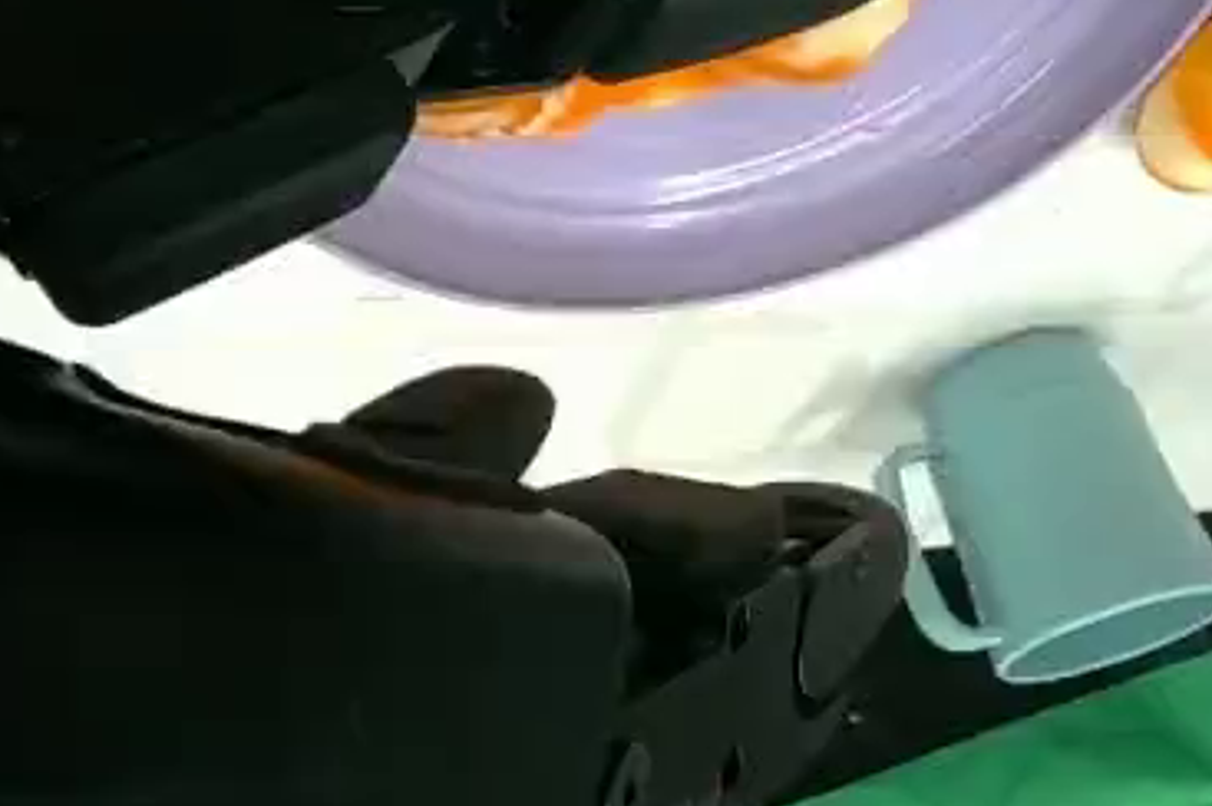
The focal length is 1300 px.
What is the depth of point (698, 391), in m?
0.410
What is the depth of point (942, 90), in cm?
29.3
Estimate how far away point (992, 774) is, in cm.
86.2
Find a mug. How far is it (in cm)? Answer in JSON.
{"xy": [1094, 566], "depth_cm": 39.4}
